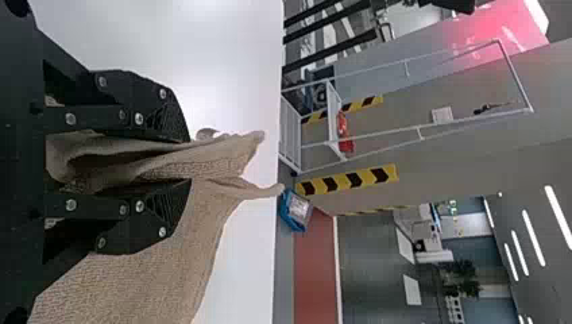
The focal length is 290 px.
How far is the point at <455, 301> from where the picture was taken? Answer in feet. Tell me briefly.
About 35.5 ft from the camera.
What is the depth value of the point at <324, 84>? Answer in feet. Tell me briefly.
I'd say 8.7 ft.
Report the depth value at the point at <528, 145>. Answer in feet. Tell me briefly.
About 5.5 ft from the camera.
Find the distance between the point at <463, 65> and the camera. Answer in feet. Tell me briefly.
6.8 ft or so.
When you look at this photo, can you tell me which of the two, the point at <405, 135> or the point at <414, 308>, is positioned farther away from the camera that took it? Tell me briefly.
My answer is the point at <414, 308>.
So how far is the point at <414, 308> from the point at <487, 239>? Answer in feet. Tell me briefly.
22.5 ft
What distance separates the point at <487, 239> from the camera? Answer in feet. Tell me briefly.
Depth: 35.9 ft.
